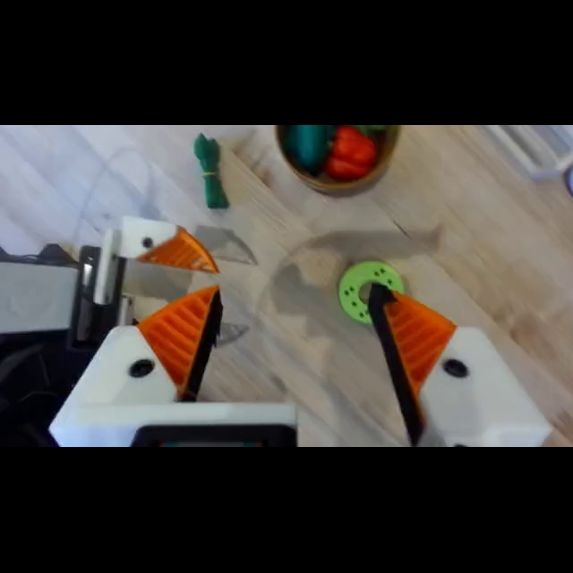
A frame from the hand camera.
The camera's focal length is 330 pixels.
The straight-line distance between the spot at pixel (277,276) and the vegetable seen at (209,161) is 18.5 centimeters.
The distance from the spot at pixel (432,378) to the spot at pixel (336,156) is 33.5 centimeters.
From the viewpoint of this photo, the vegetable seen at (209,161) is 44.8 centimeters away.
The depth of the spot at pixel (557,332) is 45.4 centimeters.
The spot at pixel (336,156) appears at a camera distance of 39.7 centimeters.
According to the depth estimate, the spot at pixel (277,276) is 48.0 centimeters from the camera.
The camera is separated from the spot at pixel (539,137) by 40.6 centimeters.
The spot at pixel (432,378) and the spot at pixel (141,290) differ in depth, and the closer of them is the spot at pixel (432,378).
